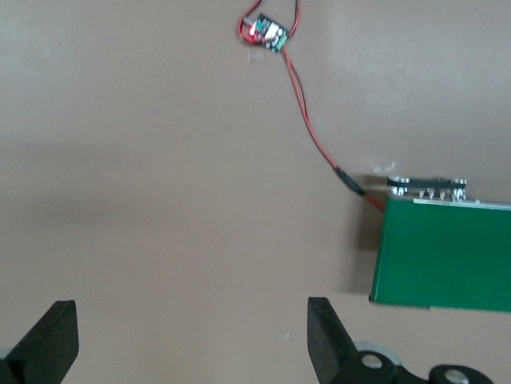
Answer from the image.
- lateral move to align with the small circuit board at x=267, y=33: right: 7.6 cm
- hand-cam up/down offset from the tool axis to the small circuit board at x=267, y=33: up: 20.2 cm
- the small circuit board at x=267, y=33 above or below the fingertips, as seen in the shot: above
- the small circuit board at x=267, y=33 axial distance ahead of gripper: 39.4 cm
